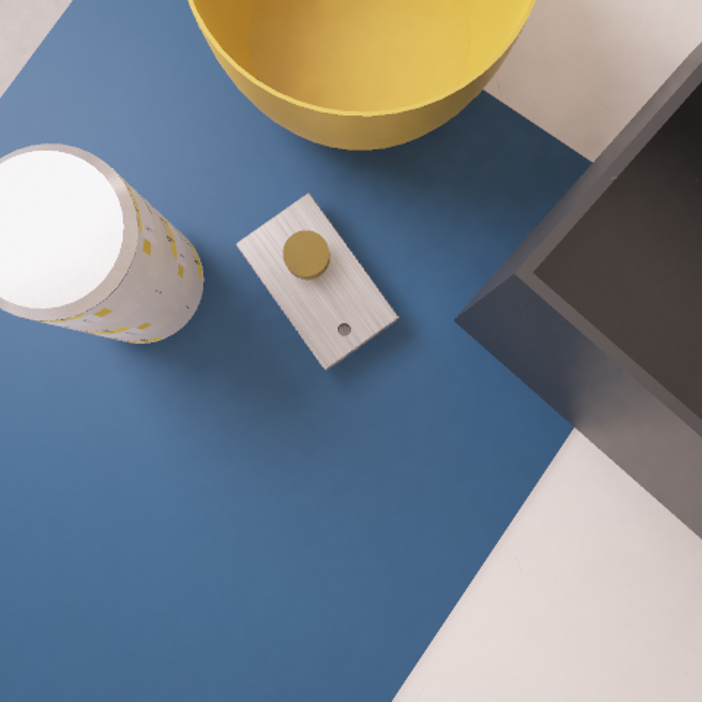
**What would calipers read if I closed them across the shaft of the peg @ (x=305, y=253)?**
0.02m

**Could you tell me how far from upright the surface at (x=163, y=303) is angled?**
0°

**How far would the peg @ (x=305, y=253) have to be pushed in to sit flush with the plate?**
0.01m

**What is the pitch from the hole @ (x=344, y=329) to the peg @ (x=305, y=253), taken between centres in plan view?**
0.04m

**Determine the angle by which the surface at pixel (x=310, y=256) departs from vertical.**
90°

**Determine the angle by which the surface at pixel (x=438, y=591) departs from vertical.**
90°

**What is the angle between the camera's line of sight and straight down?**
4°

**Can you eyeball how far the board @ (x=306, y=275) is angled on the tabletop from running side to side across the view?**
54°

